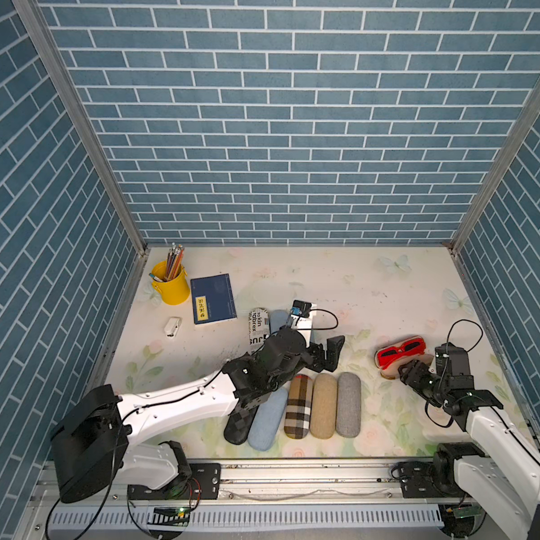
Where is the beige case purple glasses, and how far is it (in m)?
(324, 411), 0.820 m
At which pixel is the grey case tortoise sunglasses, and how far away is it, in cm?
(348, 384), 86.8 cm
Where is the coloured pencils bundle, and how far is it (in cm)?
(174, 257), 98.2 cm
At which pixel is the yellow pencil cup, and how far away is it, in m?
(174, 290), 1.004 m
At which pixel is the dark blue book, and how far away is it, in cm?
(213, 299), 107.5 cm
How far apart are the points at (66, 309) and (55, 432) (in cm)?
48.5
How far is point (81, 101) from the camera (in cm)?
86.2
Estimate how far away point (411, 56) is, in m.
0.789
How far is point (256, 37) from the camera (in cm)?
75.8
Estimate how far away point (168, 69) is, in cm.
80.9
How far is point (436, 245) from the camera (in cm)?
128.3
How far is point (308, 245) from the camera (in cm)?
125.8
